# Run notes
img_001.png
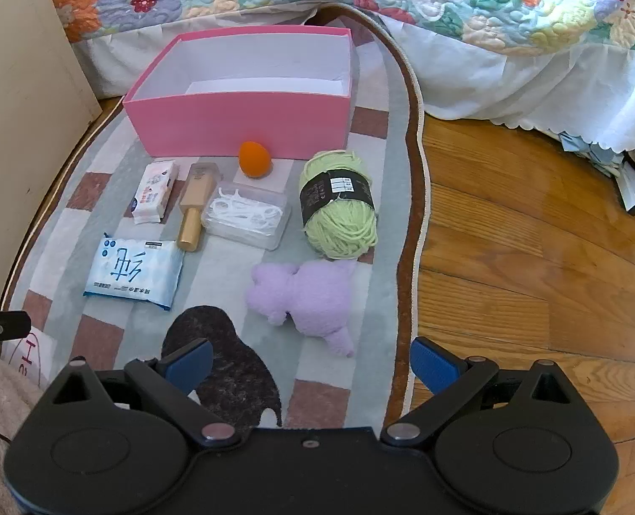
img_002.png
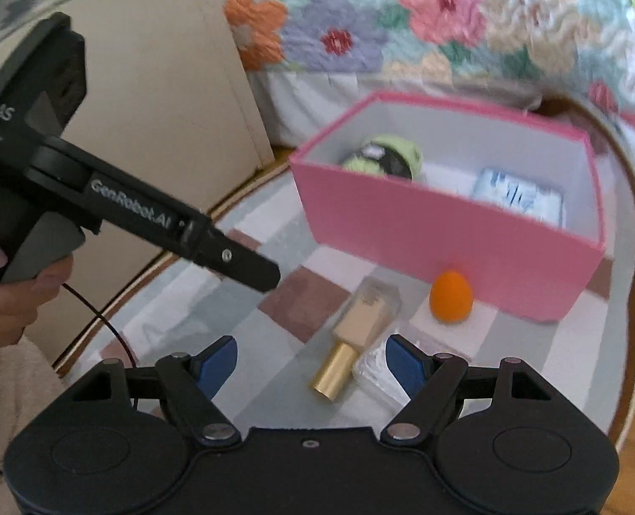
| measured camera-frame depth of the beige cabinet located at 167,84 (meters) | 0.33 |
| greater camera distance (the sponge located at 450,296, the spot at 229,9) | spot at 229,9 |
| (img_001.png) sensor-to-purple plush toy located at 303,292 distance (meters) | 0.28 |
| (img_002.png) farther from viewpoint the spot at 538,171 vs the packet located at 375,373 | spot at 538,171 |
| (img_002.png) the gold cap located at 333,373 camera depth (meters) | 0.22 |
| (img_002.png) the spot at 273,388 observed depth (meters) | 0.25 |
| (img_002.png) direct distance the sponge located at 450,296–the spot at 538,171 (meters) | 0.23 |
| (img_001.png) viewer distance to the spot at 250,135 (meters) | 0.36 |
